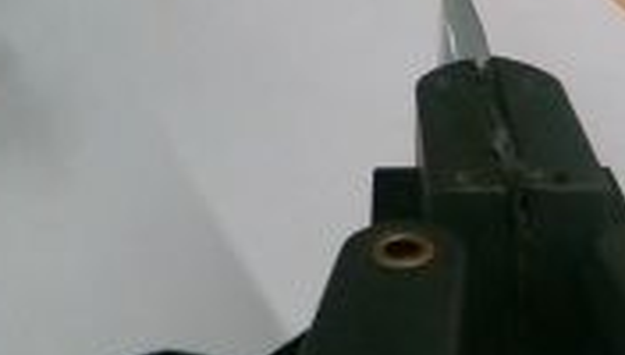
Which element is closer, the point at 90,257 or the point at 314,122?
the point at 90,257

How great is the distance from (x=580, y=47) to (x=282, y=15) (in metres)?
0.191

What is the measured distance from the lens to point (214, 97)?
0.461 meters

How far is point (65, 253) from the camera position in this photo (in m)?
0.412

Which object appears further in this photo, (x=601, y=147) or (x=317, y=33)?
(x=317, y=33)

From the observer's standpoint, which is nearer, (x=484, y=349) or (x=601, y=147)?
(x=484, y=349)

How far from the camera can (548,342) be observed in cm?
8.1

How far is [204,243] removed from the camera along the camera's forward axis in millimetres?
409

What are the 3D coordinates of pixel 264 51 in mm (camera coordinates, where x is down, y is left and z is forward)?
(-78, 28, 478)

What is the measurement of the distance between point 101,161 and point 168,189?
0.043 metres

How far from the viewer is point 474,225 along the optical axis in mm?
81

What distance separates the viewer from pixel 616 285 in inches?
2.59

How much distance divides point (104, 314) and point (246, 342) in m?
0.070

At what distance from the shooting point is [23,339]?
1.278ft

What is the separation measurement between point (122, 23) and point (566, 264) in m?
0.457

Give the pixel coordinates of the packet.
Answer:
(452, 5)

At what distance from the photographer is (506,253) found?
3.19 inches

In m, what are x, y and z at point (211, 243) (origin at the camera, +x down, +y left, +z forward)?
(0.032, 0.049, 0.409)
